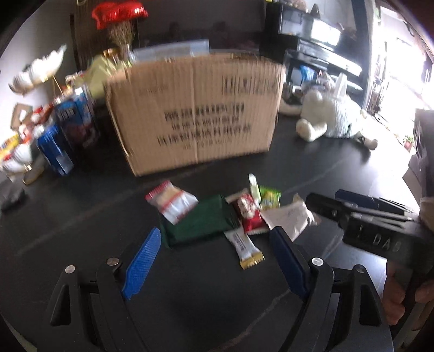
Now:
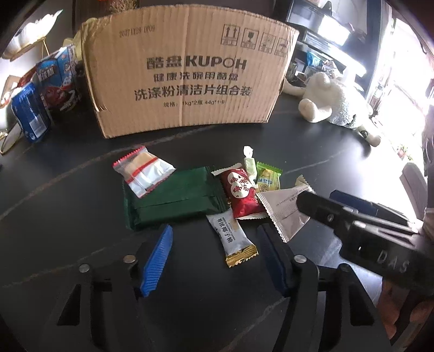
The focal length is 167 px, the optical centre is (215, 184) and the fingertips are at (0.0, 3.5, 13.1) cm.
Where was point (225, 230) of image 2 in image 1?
[238, 242]
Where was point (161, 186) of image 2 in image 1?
[189, 214]
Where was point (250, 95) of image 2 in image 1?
[251, 131]
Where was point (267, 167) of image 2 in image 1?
[269, 189]
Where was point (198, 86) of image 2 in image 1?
[207, 130]
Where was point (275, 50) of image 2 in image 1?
[267, 90]
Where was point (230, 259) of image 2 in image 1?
[244, 263]
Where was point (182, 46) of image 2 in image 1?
[191, 100]
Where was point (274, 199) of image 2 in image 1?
[275, 216]
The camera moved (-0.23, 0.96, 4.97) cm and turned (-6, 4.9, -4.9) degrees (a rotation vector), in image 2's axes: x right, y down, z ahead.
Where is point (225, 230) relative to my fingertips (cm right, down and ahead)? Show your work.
Same point in image 1: (238, 242)
Lens distortion: small
Without the rotation = (238, 242) rotated by (6, -4.9, 4.9) degrees = (219, 224)
Disparity in x = 219 - 225 = -6 px, too small to triangulate
Depth ≈ 13.3 cm
Right of the camera = (x - centre x) * depth / focal length = (225 - 215) * 13.3 / 167 = 0.8 cm
Down from the camera = (y - centre y) * depth / focal length = (230 - 184) * 13.3 / 167 = 3.7 cm
From the fingertips = (right, down, depth) - fingertips = (0.8, 3.7, 13.3) - (0.0, 3.5, 13.1) = (0.8, 0.2, 0.2) cm
Between the fingers? yes
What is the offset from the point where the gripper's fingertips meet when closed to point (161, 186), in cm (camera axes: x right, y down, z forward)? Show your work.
Same point in image 1: (189, 214)
Lens distortion: too large to triangulate
Depth ≈ 14.3 cm
Right of the camera = (x - centre x) * depth / focal length = (161 - 215) * 14.3 / 167 = -4.6 cm
Down from the camera = (y - centre y) * depth / focal length = (186 - 184) * 14.3 / 167 = 0.2 cm
From the fingertips = (right, down, depth) - fingertips = (-4.6, 0.2, 14.3) - (0.0, 3.5, 13.1) = (-4.6, -3.3, 1.2) cm
Between the fingers? no
